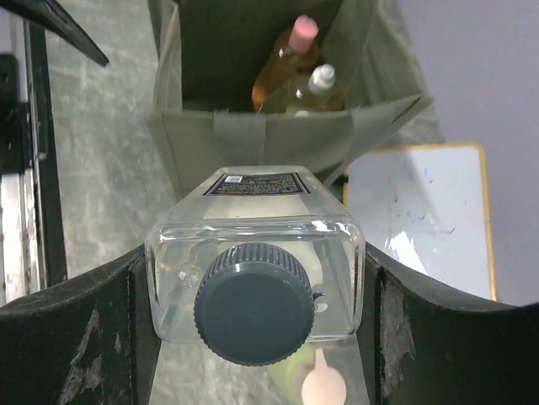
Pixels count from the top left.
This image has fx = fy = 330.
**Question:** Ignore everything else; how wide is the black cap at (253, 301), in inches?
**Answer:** Roughly 1.3 inches

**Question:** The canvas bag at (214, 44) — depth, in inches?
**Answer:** Roughly 18.2 inches

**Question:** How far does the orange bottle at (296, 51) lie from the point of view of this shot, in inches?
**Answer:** Roughly 17.0 inches

